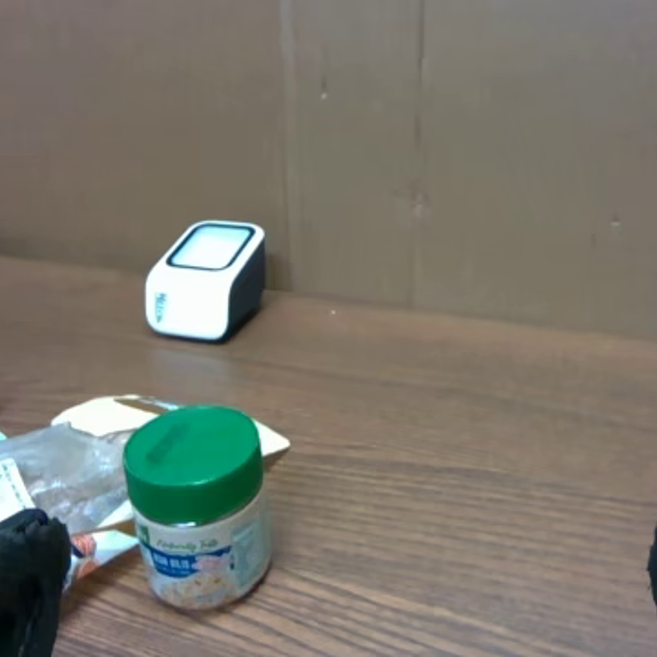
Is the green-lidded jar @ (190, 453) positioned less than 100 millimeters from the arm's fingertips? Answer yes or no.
no
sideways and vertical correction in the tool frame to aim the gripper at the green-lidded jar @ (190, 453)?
left: 88 millimeters; down: 103 millimeters
